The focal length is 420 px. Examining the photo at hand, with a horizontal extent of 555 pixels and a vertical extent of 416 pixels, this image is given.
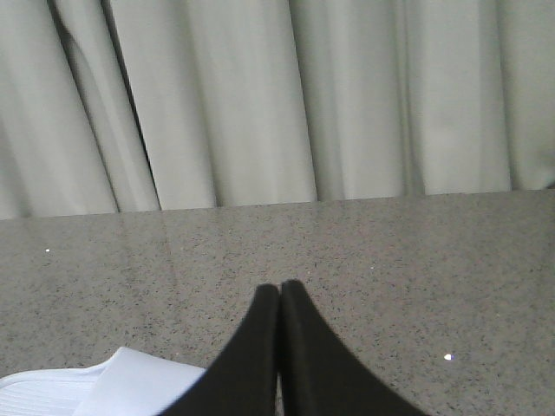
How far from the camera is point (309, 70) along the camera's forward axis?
623 millimetres

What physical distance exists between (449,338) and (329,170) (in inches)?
13.76

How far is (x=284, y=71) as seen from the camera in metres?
0.606

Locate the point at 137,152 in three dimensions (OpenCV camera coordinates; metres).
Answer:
(-0.229, -0.074, 0.681)

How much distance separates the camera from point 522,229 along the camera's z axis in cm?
53.3

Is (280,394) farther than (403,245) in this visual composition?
No

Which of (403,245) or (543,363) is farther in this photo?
(403,245)

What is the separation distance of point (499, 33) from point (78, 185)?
2.221 ft

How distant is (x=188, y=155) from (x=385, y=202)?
1.036ft

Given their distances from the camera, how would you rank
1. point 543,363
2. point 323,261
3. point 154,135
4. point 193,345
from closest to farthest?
point 543,363 → point 193,345 → point 323,261 → point 154,135

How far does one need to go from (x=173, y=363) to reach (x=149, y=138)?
419 millimetres

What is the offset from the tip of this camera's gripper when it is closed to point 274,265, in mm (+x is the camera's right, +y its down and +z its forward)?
(-8, 50, 400)

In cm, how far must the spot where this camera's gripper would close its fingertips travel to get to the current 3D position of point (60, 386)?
30.7

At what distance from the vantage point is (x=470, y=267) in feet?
1.546

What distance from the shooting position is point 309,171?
0.668 meters

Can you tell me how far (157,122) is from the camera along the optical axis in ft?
2.144

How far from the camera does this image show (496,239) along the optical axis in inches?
20.41

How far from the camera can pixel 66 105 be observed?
66.3 centimetres

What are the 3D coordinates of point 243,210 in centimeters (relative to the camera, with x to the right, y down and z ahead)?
(-6.0, 1.8, 68.0)

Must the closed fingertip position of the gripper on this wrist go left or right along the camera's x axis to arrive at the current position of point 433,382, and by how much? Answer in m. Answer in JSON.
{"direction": "right", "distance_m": 0.119}

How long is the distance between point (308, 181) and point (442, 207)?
7.96 inches

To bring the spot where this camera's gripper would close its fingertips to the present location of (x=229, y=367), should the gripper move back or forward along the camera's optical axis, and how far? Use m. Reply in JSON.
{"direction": "back", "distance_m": 0.042}

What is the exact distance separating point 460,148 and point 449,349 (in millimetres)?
351

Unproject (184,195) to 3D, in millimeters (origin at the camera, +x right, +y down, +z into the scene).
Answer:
(-159, -6, 701)

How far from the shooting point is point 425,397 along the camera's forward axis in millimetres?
325

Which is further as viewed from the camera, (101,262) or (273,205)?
(273,205)

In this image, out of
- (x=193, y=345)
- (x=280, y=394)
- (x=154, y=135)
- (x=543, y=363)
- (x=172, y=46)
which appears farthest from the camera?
(x=154, y=135)
